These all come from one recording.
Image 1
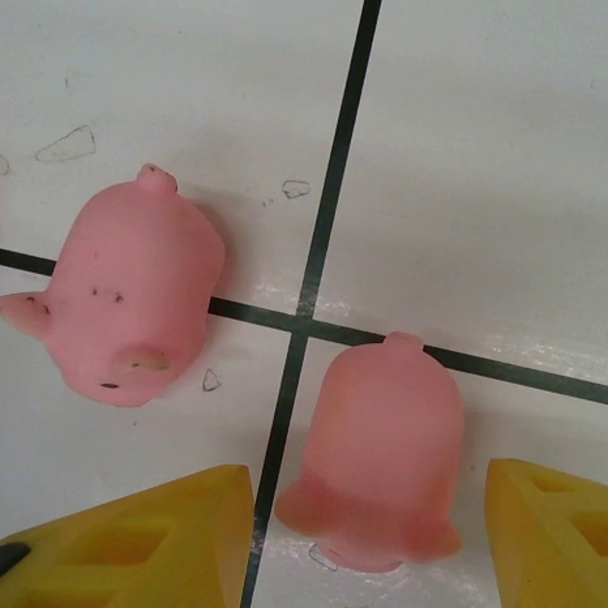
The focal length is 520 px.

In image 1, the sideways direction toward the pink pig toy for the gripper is left.
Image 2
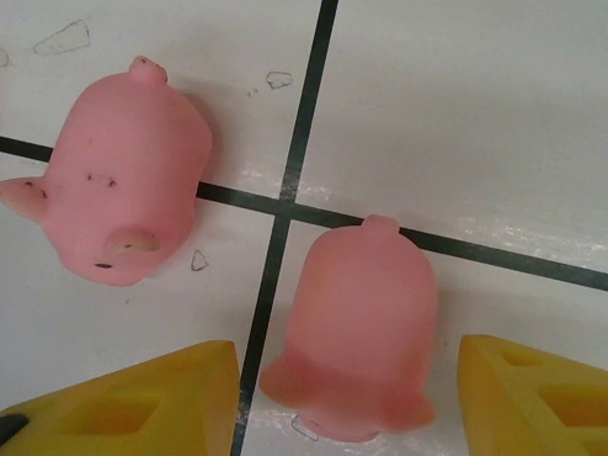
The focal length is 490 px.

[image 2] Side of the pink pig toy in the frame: left.
